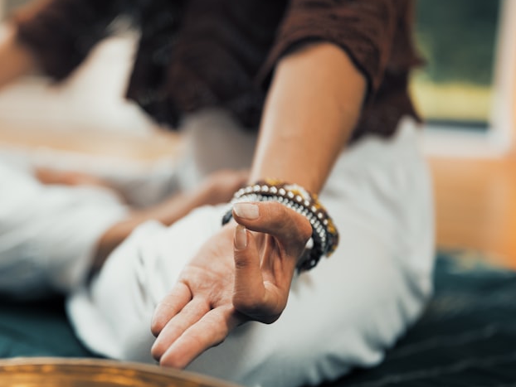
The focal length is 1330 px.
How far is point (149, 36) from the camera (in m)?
1.516
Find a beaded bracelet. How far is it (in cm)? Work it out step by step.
Location: (298, 205)
Endpoints: (248, 185), (337, 244)
Span in pixels = √((337 - 248)² + (244 - 185)²) = 107 px
Real span ≈ 8.4 cm
Distance = focal length · real span / span in pixels = 1330 · 8.4 / 107 = 104.4 cm
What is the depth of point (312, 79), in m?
1.138
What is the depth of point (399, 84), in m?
1.369
